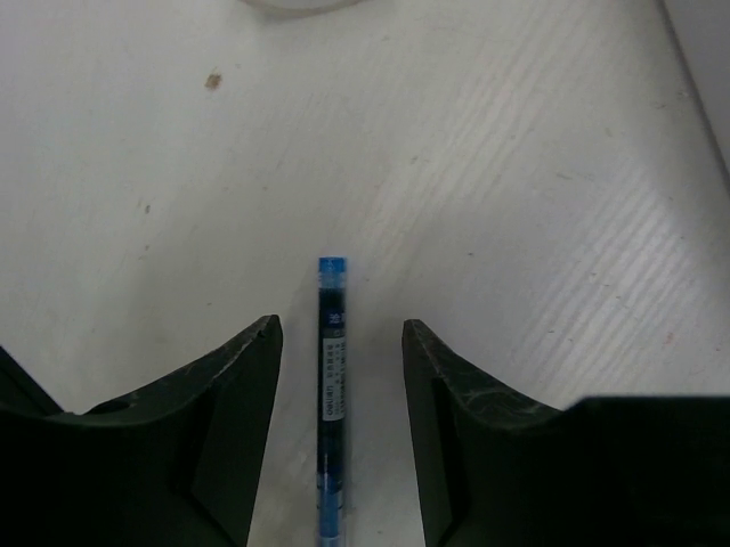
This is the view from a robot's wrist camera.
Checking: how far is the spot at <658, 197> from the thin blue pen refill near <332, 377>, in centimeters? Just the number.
12.0
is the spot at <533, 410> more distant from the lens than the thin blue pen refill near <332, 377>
no
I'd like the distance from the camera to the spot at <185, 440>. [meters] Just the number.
0.071
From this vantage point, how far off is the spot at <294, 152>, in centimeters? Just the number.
16.1
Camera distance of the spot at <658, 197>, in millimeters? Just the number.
138
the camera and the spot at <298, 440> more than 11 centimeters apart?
yes
